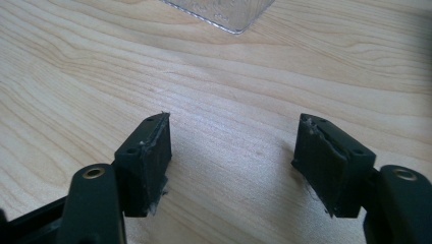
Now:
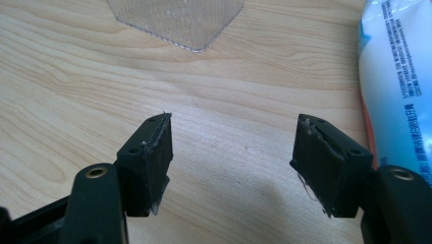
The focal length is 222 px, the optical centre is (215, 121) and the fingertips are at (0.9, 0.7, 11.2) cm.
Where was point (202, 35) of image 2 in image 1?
[242, 14]
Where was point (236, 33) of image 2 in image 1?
[282, 14]
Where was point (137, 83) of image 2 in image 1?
[161, 66]
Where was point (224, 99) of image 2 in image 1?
[270, 93]
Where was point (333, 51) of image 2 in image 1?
[402, 45]
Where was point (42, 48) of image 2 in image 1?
[46, 15]
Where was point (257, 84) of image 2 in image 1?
[310, 79]
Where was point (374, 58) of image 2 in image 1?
out of view
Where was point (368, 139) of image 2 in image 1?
out of view
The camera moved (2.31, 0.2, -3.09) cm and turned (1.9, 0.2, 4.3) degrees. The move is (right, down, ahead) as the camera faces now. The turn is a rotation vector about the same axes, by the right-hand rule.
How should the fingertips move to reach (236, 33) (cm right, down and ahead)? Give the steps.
Same point in image 1: (282, 14)
Lens distortion: small
With the camera's turn undone = (282, 14) rotated by (-1.9, -0.2, -4.3) degrees = (272, 18)
Parallax in x = 272 - 236 = 36 px
Pixels from centre = 272 - 215 = 57 px
Depth = (focal length · move right - pixels from centre · move ahead) / parallax = (222 · 2.31 - 57 · (-3.09)) / 36 = (512.82 - (-176.13)) / 36 = 688.95 / 36 = 19.1 cm
Right of the camera = (x - centre x) · depth / focal length = (236 - 215) · 19.1 / 222 = 1.8 cm
Down from the camera = (y - centre y) · depth / focal length = (33 - 121) · 19.1 / 222 = -7.6 cm
Offset = (right, down, depth) - fingertips = (1.8, -7.6, 19.1) - (0.9, 0.7, 11.2) = (0.9, -8.3, 7.9) cm
Would the fingertips close on that exact spot? no
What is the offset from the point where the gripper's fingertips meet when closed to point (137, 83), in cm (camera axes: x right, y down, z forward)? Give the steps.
Same point in image 1: (161, 66)
Lens distortion: small
With the camera's turn undone = (161, 66) rotated by (-1.9, -0.2, -4.3) degrees = (157, 78)
Parallax in x = 157 - 137 = 20 px
Pixels from centre = 157 - 215 = -58 px
Depth = (focal length · move right - pixels from centre · move ahead) / parallax = (222 · 2.31 - (-58) · (-3.09)) / 20 = (512.82 - 179.22) / 20 = 333.6 / 20 = 16.7 cm
Right of the camera = (x - centre x) · depth / focal length = (137 - 215) · 16.7 / 222 = -5.9 cm
Down from the camera = (y - centre y) · depth / focal length = (83 - 121) · 16.7 / 222 = -2.9 cm
Offset = (right, down, depth) - fingertips = (-5.9, -2.9, 16.7) - (0.9, 0.7, 11.2) = (-6.8, -3.6, 5.5) cm
Would the fingertips close on that exact spot? no
